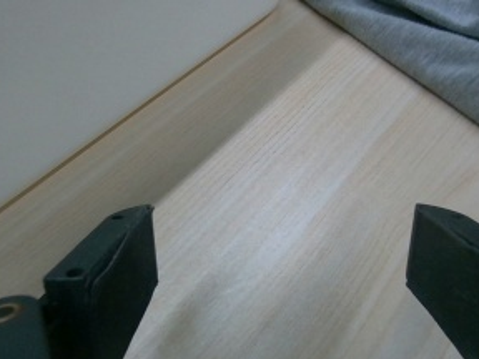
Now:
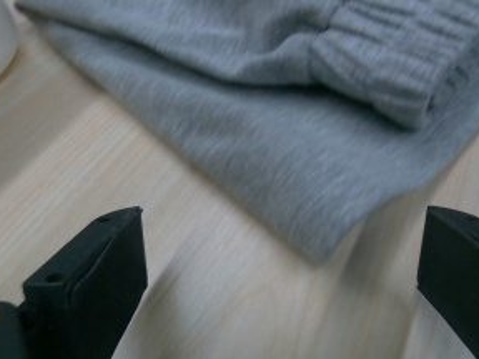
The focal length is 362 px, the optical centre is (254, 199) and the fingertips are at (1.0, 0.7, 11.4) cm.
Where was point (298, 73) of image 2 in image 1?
out of view
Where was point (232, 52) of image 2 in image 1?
[459, 12]
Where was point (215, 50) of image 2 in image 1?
[447, 9]
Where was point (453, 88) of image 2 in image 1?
out of view
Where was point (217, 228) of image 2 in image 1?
[449, 129]
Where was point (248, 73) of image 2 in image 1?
[478, 26]
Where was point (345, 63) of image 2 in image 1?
out of view
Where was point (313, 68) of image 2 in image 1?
out of view
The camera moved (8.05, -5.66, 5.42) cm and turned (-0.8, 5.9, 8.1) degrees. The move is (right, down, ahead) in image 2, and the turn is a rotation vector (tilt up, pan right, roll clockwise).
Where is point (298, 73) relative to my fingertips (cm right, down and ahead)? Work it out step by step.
Match in image 1: out of view, so can't triangulate
Depth by eye ≈ 14.3 cm
Right of the camera = (x - centre x) × depth / focal length = (298 - 254) × 14.3 / 362 = 1.7 cm
Down from the camera = (y - centre y) × depth / focal length = (73 - 199) × 14.3 / 362 = -5.0 cm
Offset = (right, down, depth) - fingertips = (1.7, -5.0, 14.3) - (1.0, 0.7, 11.4) = (0.7, -5.7, 2.9) cm
Would the fingertips close on that exact spot? no
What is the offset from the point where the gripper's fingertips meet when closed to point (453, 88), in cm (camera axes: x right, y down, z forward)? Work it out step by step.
Match in image 1: out of view, so can't triangulate
Depth by eye ≈ 14.7 cm
Right of the camera = (x - centre x) × depth / focal length = (453 - 254) × 14.7 / 362 = 8.1 cm
Down from the camera = (y - centre y) × depth / focal length = (88 - 199) × 14.7 / 362 = -4.5 cm
Offset = (right, down, depth) - fingertips = (8.1, -4.5, 14.7) - (1.0, 0.7, 11.4) = (7.1, -5.2, 3.3) cm
Would the fingertips close on that exact spot? no
